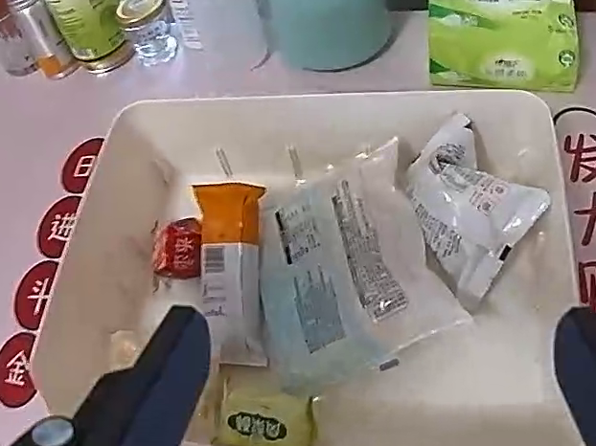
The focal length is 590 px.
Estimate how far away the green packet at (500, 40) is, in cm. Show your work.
Physical span ≈ 12.6 cm
Opposite edges: (427, 37), (579, 45)
Span in pixels = √((579 - 427)² + (45 - 37)²) = 152 px
Depth = focal length × physical span / span in pixels = 590 × 12.6 / 152 = 48.9 cm
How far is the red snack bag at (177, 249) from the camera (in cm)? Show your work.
Physical span ≈ 4.2 cm
Opposite edges: (177, 219), (177, 278)
Span in pixels = 278 - 219 = 59 px
Depth = focal length × physical span / span in pixels = 590 × 4.2 / 59 = 42.0 cm
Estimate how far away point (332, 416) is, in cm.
34.3
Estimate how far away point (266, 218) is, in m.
0.41
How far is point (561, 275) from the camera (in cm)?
32.0
